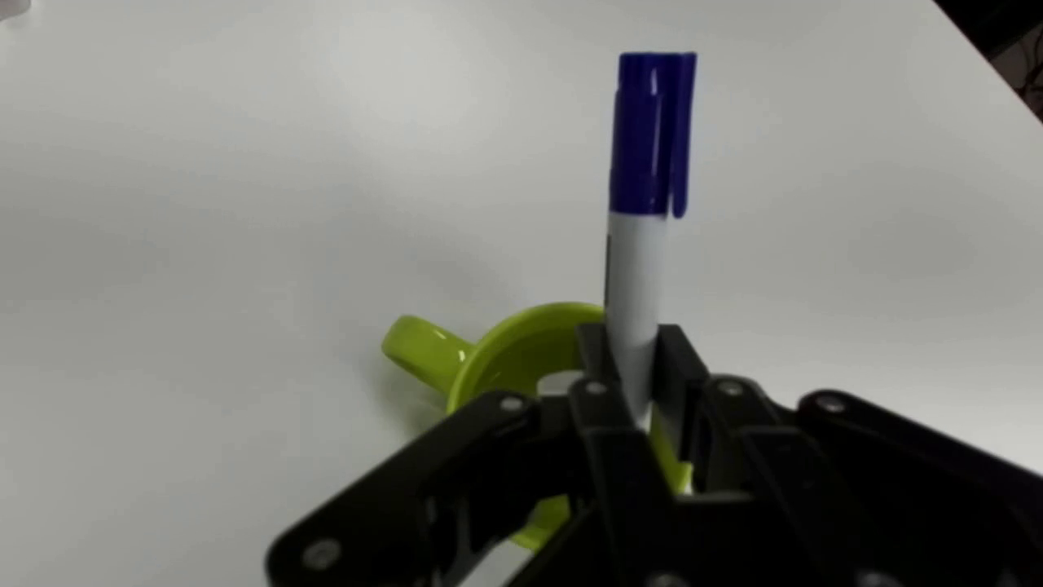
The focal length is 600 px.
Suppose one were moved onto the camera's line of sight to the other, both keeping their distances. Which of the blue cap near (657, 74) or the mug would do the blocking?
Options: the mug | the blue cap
the blue cap
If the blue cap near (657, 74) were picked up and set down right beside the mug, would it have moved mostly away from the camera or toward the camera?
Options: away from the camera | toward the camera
away from the camera
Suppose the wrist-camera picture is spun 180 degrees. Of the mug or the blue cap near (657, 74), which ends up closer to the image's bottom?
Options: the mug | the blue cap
the blue cap
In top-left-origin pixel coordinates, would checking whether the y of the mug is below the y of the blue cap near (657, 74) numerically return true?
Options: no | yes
no
